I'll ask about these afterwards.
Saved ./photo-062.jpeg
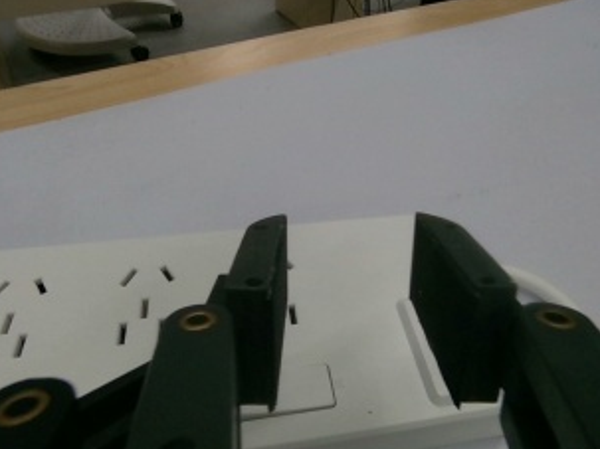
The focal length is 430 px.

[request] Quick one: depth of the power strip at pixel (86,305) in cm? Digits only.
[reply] 14.8
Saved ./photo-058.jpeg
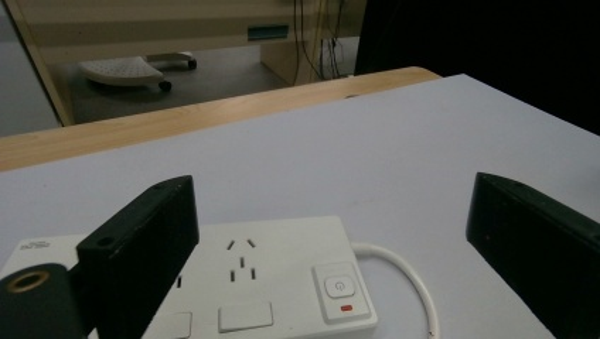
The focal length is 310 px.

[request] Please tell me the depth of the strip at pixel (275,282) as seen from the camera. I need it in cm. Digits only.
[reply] 18.9
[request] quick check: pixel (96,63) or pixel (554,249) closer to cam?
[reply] pixel (554,249)
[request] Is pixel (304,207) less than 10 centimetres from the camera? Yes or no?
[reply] no
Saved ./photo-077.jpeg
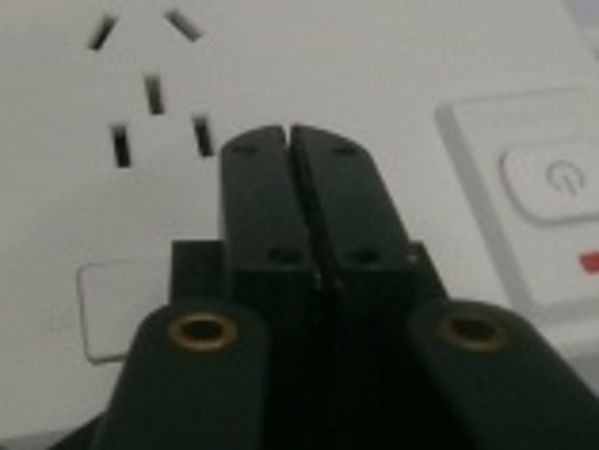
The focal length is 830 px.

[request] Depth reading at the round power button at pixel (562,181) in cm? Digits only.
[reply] 13.1
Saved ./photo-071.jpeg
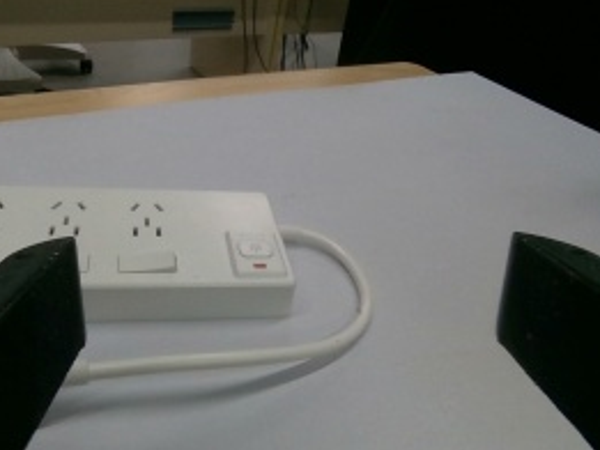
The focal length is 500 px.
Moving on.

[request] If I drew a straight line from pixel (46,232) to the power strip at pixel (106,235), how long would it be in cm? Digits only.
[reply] 3.1
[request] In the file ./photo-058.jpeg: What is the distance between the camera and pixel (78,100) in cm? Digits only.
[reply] 149.8
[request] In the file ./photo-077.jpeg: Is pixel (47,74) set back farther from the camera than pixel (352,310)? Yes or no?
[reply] yes
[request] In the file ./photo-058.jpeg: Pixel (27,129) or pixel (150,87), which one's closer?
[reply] pixel (27,129)
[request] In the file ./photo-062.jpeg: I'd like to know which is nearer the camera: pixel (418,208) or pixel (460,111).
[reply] pixel (418,208)
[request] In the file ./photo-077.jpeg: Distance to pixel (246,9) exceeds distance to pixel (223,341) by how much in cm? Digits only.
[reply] 6.8
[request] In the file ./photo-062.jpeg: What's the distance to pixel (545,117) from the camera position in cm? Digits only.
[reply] 29.2
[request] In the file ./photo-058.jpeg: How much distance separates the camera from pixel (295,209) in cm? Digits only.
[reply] 27.2
